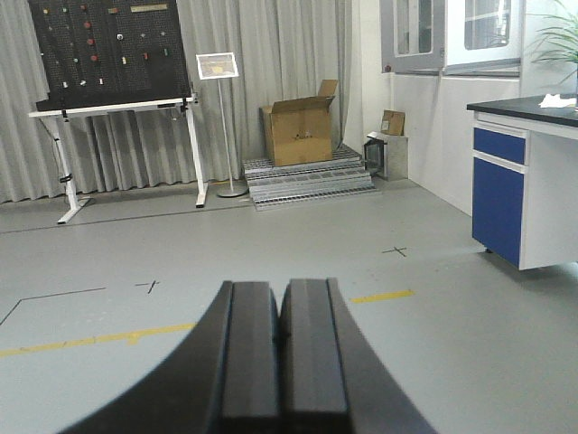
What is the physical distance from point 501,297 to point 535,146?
24.97 inches

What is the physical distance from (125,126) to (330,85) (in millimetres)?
1812

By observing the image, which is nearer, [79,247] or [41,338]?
[41,338]

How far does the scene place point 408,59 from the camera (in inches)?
115.68

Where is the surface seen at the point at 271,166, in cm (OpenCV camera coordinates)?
(-6.4, -24.9, 366.0)

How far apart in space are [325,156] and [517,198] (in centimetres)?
193.2

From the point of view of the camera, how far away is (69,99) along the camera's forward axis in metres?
3.189

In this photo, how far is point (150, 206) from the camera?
141.93 inches

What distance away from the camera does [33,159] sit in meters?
3.937

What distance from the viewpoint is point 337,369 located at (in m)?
0.083

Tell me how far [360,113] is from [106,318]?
9.647ft

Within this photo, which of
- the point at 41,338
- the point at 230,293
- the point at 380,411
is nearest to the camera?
the point at 380,411

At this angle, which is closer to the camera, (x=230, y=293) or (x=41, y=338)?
(x=230, y=293)

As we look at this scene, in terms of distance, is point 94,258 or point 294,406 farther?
point 94,258

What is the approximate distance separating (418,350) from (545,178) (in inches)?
34.06

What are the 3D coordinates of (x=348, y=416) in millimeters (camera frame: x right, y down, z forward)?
(11, 35, 71)

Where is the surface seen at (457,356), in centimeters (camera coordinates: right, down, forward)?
(61.4, 55.0, 155.2)

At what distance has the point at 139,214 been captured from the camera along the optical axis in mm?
3414

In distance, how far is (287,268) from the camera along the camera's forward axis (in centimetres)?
232.3

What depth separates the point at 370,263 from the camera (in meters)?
2.293

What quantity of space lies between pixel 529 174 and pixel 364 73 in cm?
243.3

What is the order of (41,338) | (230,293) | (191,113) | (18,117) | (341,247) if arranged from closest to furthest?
1. (230,293)
2. (41,338)
3. (341,247)
4. (191,113)
5. (18,117)

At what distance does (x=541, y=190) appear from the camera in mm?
1814
